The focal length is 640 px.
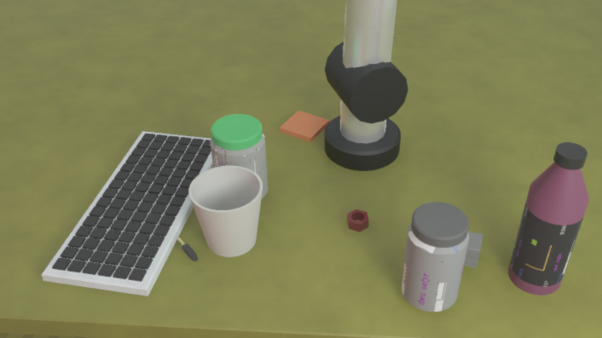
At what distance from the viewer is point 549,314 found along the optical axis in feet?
2.324

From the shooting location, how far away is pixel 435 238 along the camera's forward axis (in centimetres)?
64.5

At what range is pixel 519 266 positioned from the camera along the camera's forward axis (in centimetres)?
72.5

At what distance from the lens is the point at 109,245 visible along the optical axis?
2.572ft

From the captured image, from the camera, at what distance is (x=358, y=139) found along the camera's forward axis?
2.988 ft

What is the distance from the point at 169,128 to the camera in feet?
3.331

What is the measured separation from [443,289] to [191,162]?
0.412 m

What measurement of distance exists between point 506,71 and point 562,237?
537 millimetres

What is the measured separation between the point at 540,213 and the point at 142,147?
1.846ft

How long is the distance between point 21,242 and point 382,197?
0.469m

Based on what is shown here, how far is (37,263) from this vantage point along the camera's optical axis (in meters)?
0.786

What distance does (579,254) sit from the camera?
30.76 inches

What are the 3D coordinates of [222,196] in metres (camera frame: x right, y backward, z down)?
(-0.098, -0.811, 0.034)

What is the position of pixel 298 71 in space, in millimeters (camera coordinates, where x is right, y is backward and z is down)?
(-5, -1152, -174)

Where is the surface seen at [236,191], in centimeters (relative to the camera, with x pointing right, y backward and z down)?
(-8.1, -80.8, 2.8)

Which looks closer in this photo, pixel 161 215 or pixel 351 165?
pixel 161 215

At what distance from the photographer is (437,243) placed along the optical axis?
0.648 meters

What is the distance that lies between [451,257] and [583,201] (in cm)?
14.8

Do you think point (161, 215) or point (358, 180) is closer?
point (161, 215)

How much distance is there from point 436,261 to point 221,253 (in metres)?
0.268
